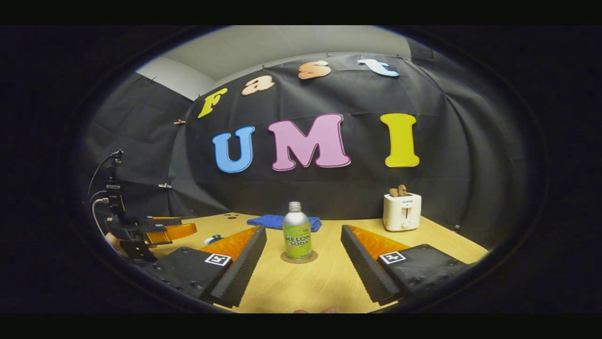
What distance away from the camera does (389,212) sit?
0.43 metres

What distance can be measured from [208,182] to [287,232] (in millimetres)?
716

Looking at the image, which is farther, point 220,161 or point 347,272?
point 220,161

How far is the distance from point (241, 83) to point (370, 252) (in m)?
1.13

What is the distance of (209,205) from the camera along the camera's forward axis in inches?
30.14

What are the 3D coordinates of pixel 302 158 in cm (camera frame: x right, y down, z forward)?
(0.6, -11.6, 64.9)

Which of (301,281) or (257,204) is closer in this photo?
(301,281)

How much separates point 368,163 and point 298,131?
1.165ft

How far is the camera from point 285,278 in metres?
0.23

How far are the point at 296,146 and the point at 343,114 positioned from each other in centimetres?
28.6

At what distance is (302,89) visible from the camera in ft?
1.94

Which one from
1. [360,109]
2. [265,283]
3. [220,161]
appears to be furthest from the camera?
[220,161]

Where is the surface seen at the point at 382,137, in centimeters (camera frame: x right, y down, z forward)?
(36.5, -22.0, 53.2)

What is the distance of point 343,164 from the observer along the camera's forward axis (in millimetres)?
606

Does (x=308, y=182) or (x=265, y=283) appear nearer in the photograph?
(x=265, y=283)

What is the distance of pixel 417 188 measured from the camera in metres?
0.51

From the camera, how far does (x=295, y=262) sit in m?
0.30

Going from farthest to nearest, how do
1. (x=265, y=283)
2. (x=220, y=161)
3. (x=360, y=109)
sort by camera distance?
1. (x=220, y=161)
2. (x=360, y=109)
3. (x=265, y=283)

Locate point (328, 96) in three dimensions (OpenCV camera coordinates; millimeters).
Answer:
(132, -465, 565)

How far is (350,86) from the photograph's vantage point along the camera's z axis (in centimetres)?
52.2

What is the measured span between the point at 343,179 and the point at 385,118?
400 mm

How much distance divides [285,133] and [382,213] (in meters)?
0.64

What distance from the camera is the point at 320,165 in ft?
2.09
